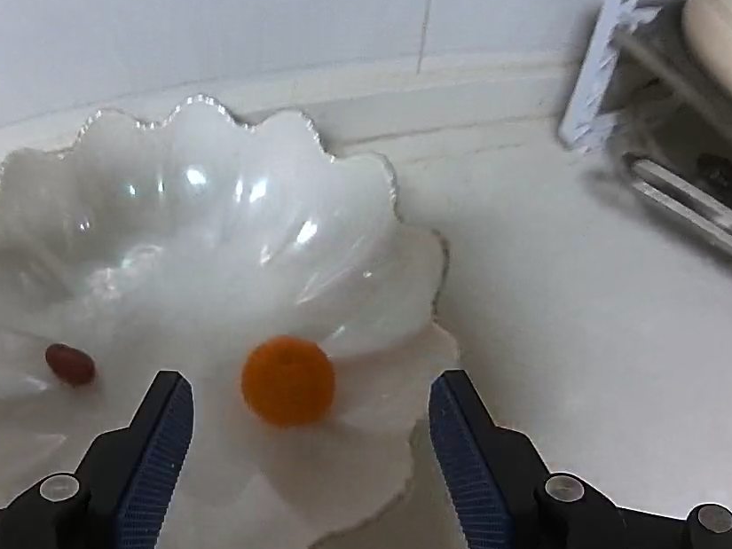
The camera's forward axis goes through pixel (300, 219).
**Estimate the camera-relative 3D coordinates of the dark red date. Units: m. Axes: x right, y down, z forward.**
-0.129, 0.069, 0.267

